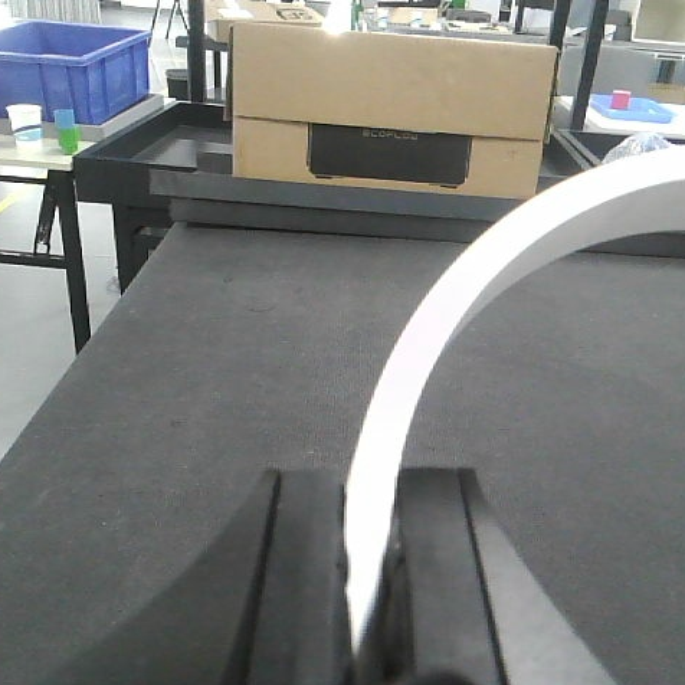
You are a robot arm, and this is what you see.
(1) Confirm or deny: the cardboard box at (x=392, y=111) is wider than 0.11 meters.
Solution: Yes
